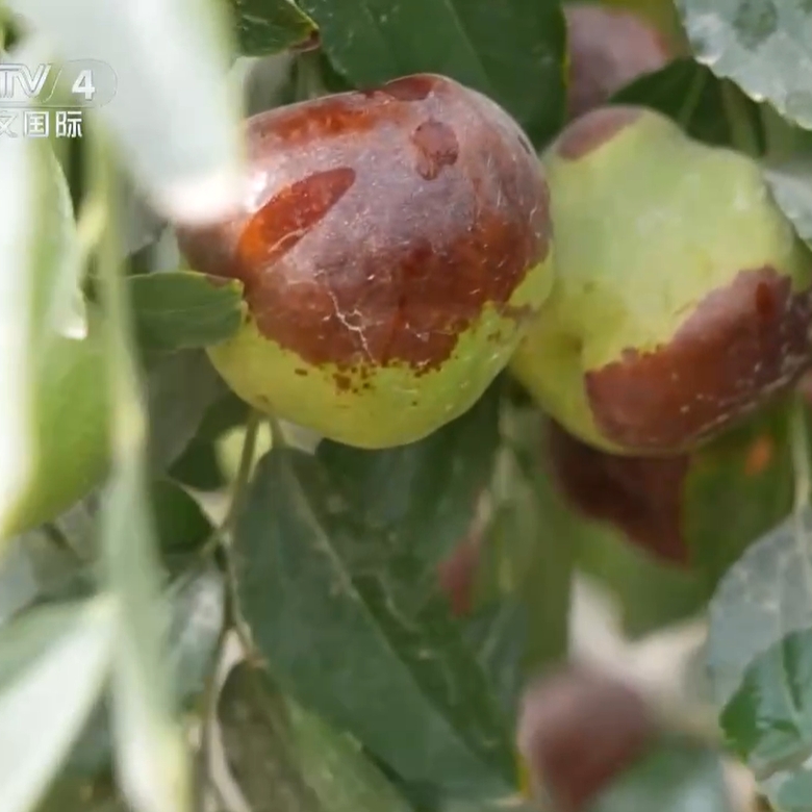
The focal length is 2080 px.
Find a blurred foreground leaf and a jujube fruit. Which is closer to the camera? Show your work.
Blurred foreground leaf: at (365, 623), depth ≈ 21.1 cm
Jujube fruit: at (382, 260), depth ≈ 18.8 cm
Comparison: 18.8 < 21.1
Closer to the camera: jujube fruit
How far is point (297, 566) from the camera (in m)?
0.213
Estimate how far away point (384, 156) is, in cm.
18.8
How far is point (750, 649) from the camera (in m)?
0.215
